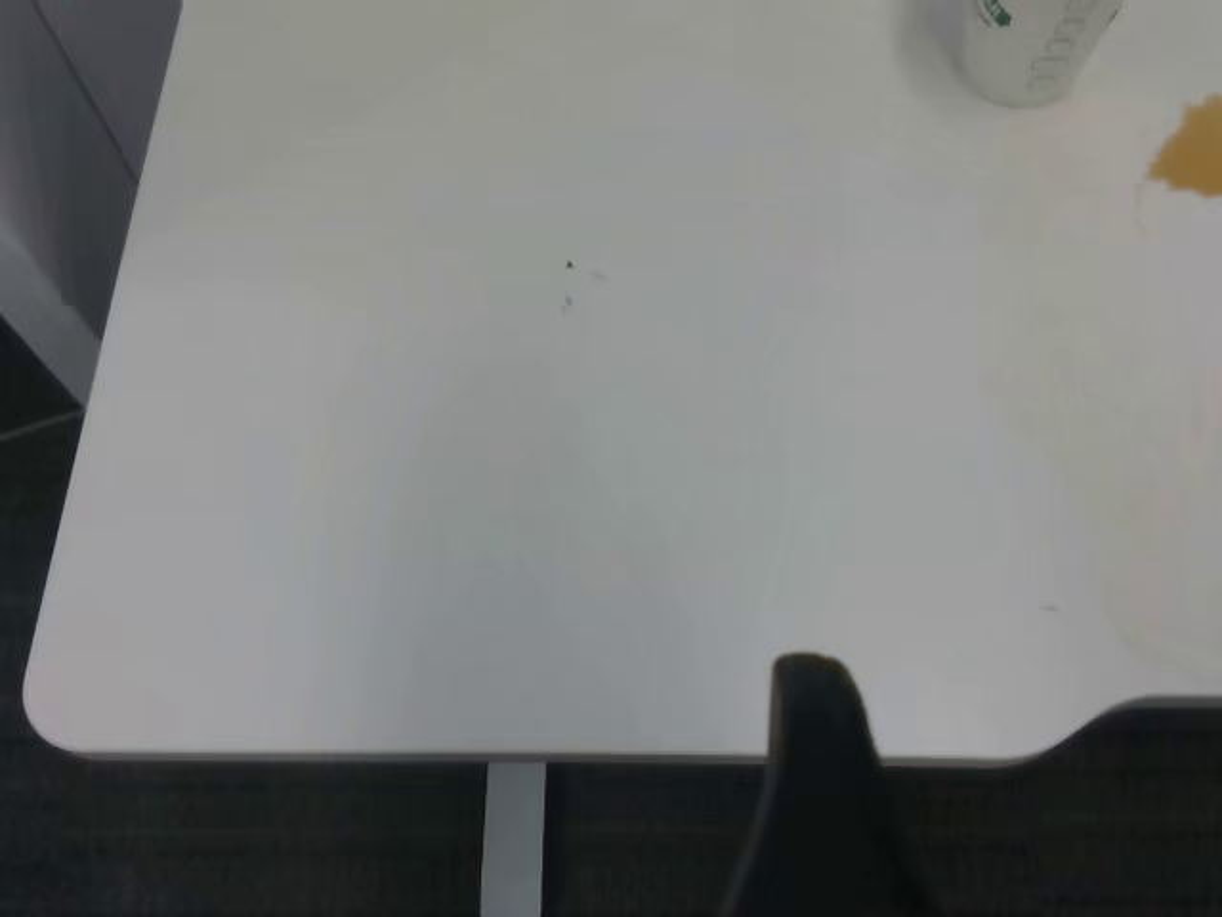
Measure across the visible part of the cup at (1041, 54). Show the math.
Real size: about 6.3 cm
Edge pixels: (961, 54), (1091, 54)
Size in the image = 1091 - 961 = 130 px
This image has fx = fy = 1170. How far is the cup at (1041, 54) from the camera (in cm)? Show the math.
Depth = focal length * real size / size in the image = 1170 * 6.3 / 130 = 56.7 cm
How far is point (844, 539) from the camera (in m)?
0.507
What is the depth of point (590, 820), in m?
1.247
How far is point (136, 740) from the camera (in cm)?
47.9
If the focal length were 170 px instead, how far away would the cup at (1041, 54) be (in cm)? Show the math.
Depth = focal length * real size / size in the image = 170 * 6.3 / 130 = 8.2 cm
